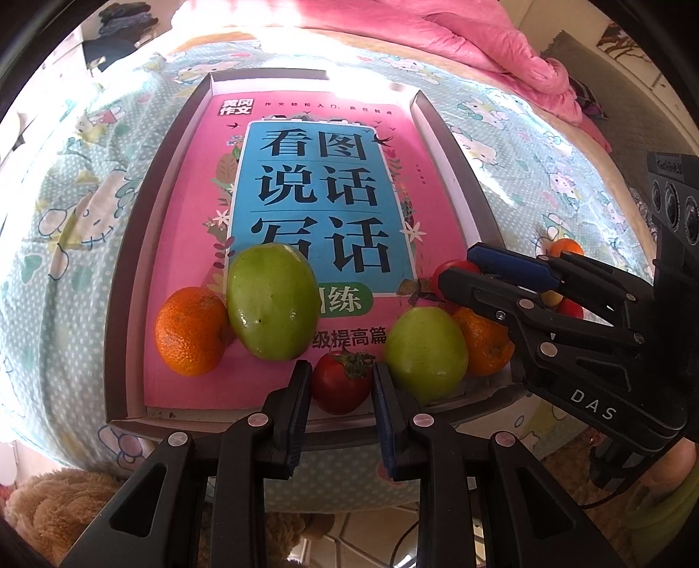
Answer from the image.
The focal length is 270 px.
Question: The pink book is the destination. Which way should the shallow tray at (126, 279) be pushed: left or right?
Answer: Right.

Question: Is the big green fruit at (270, 301) narrow enough for the fingers, given they open to 5 cm?
Answer: Yep.

Question: To bring the shallow tray at (126, 279) to the big green fruit at (270, 301), should the robot move it toward the left or the right side of the image?
Answer: Right.

Question: Does the pink book have to move farther from or closer to the camera to get to the shallow tray at (126, 279)?
Answer: Closer.

